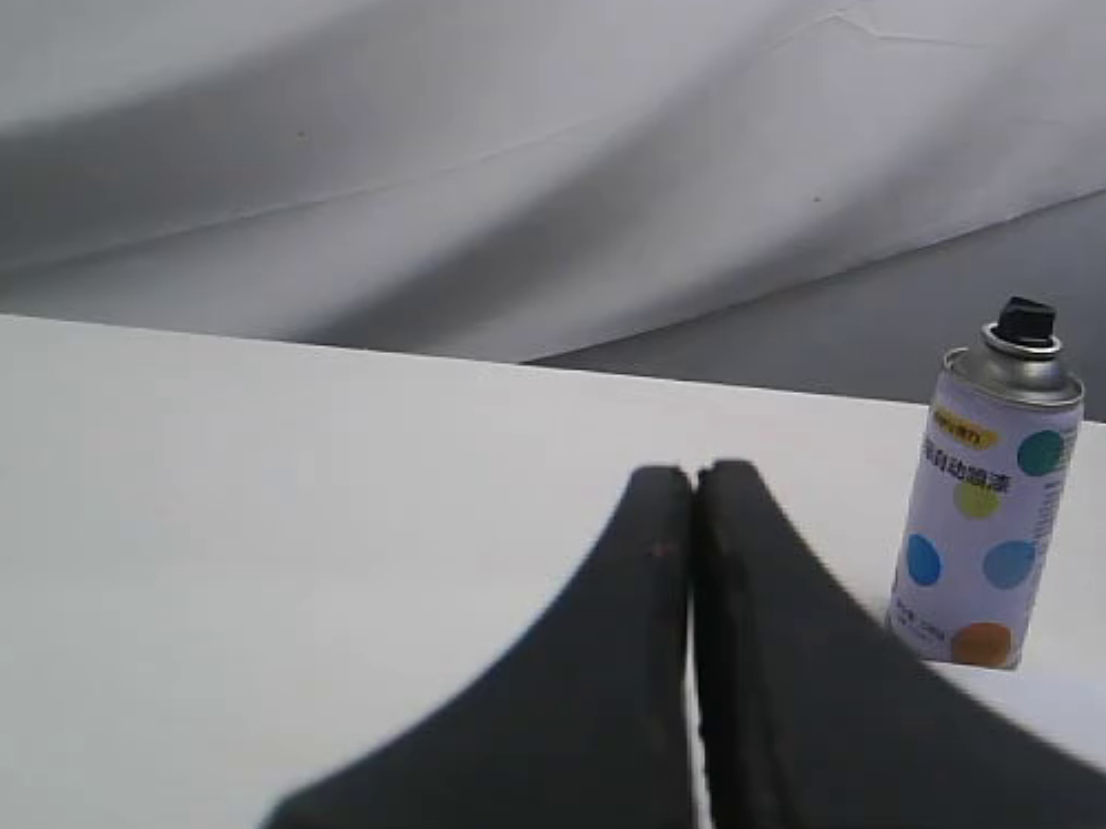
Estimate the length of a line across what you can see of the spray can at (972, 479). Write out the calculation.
True span ≈ 5.8 cm
Edge pixels: (918, 466), (1060, 501)
Span in pixels = √((1060 - 918)² + (501 - 466)²) = 146 px
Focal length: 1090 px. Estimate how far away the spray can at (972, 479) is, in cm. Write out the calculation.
Distance from the camera = focal length · true span / span in pixels = 1090 · 5.8 / 146 = 43.3 cm
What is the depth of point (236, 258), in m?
0.92
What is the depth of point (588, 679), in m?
0.08
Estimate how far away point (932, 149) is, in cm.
95.2
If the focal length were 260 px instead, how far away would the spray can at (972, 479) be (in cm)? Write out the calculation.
Distance from the camera = focal length · true span / span in pixels = 260 · 5.8 / 146 = 10.3 cm
